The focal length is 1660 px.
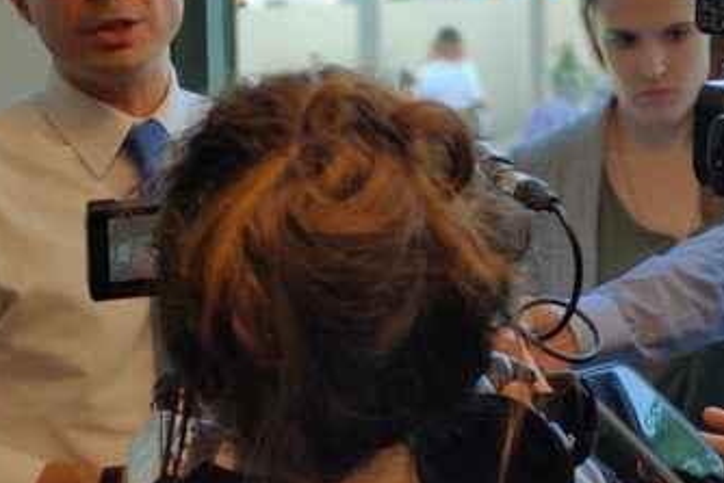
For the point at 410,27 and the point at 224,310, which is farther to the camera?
the point at 410,27

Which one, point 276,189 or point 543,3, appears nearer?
point 276,189

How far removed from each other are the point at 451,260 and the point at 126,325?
86 cm

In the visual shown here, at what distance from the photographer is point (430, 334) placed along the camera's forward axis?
3.58 ft

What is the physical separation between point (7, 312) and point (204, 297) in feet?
2.80

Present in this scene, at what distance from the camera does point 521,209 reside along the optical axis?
1.21 m

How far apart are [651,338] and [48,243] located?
75 centimetres

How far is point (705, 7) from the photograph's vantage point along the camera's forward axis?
184 cm

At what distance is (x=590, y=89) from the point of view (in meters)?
9.00

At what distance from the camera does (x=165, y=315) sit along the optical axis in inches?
43.9

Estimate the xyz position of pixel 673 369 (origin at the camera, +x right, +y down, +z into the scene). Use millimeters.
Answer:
(420, 173, 2253)

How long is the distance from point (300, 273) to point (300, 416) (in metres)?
0.09

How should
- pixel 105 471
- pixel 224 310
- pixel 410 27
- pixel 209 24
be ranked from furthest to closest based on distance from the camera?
1. pixel 410 27
2. pixel 209 24
3. pixel 105 471
4. pixel 224 310

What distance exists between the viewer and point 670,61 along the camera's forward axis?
2295 mm

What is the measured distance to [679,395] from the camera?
2.26m

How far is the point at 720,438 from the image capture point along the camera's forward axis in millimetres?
1464

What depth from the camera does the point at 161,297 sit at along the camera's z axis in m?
1.12

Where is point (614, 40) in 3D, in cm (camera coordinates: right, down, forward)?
(36, -28, 232)

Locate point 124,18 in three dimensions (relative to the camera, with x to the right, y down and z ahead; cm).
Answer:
(-28, -26, 194)

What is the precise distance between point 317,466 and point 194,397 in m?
0.11

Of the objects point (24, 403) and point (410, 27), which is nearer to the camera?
point (24, 403)

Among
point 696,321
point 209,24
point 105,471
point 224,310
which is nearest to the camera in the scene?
point 224,310

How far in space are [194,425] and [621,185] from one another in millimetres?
1268
